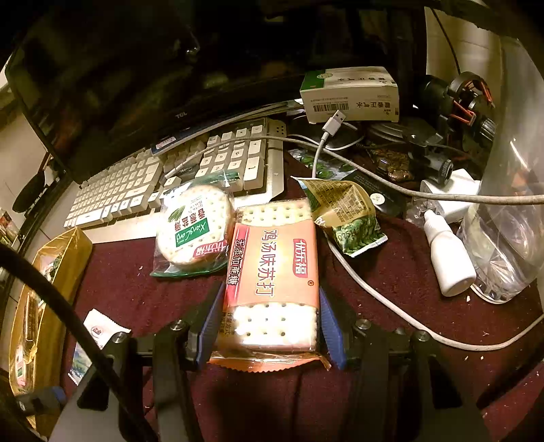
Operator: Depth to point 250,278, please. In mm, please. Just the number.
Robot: 112
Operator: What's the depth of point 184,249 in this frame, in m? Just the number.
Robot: 0.146
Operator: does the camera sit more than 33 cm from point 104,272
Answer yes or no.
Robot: No
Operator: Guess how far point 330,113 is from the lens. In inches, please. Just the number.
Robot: 7.1
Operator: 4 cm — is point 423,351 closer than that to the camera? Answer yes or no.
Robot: No
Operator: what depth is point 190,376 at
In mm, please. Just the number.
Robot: 100
